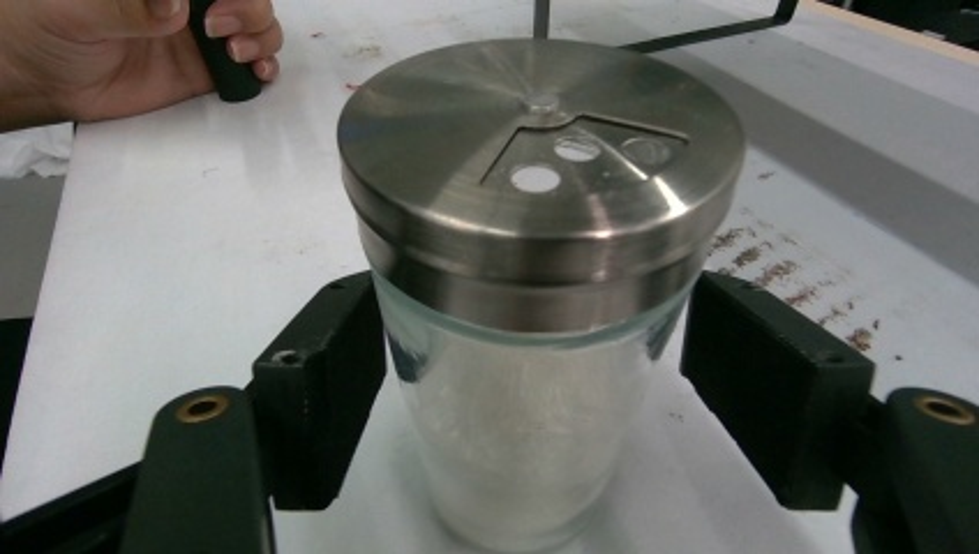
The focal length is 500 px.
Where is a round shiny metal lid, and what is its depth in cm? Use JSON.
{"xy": [541, 155], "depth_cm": 5.4}
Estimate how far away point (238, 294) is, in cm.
18.0
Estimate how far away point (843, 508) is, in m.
0.121
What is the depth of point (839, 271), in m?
0.183
